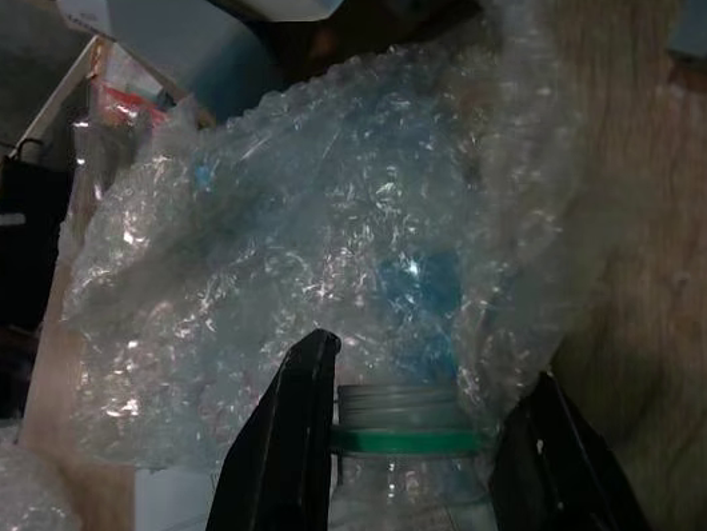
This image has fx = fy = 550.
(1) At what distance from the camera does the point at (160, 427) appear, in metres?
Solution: That's 0.145 m.
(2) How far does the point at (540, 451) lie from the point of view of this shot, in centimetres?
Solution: Roughly 7.3 cm.
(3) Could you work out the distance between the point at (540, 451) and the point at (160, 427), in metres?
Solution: Straight line: 0.106 m.
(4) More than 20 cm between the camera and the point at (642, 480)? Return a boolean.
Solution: False
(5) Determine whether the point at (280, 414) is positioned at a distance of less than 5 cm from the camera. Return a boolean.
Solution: False
